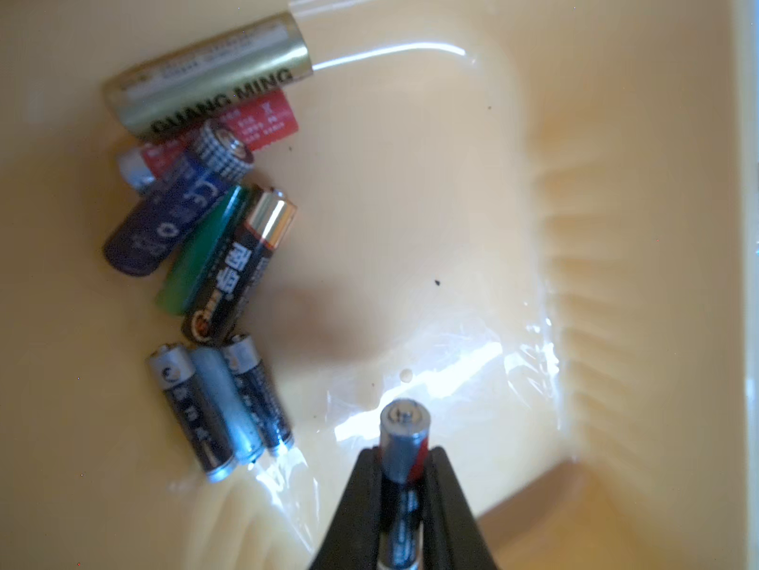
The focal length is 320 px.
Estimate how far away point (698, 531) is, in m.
0.113
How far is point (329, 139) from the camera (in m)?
0.107
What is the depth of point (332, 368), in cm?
12.2
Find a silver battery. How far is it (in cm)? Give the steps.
Pixel: (182, 88)
Endpoints: (116, 117), (303, 39)
Apparent span = √((303 - 116)² + (117 - 39)²) = 203 px
Physical span ≈ 4.9 cm
Distance from the camera = focal length × physical span / apparent span = 320 × 4.9 / 203 = 7.7 cm
